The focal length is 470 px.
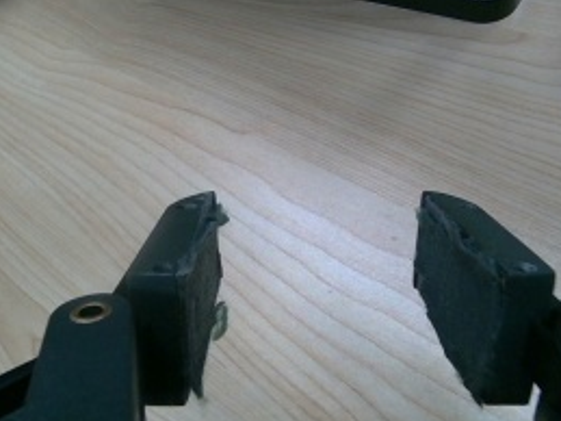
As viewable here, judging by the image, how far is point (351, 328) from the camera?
0.164 meters

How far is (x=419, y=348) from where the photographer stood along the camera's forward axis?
0.154 m

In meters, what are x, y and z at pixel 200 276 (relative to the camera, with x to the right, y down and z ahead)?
(-0.013, 0.011, 0.079)

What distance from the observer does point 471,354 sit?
0.080 metres

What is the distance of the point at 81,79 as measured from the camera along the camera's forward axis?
11.04 inches

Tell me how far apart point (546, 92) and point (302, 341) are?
0.135 meters

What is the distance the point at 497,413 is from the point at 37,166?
9.55 inches

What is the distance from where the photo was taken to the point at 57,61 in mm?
297

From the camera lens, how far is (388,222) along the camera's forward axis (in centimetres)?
17.8

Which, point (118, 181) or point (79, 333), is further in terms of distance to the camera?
point (118, 181)

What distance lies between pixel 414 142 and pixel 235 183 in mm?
78

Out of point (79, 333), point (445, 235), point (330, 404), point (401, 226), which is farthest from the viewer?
point (401, 226)

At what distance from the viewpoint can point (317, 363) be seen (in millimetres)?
161

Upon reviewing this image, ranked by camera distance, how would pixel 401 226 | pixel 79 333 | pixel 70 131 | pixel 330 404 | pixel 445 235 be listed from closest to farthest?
pixel 79 333
pixel 445 235
pixel 330 404
pixel 401 226
pixel 70 131

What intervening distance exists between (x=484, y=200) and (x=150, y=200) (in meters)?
0.143

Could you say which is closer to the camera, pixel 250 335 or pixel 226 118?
pixel 250 335

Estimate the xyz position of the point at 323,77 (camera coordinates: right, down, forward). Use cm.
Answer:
(2.1, -6.3, 22.2)

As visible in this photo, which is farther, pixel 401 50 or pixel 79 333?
pixel 401 50

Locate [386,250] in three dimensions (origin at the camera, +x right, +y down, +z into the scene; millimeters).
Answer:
(39, 15, 173)

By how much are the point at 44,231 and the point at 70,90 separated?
3.73 inches

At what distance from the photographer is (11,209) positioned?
0.805 feet

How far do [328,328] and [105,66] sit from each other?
0.687 ft

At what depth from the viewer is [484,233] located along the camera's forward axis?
0.082m
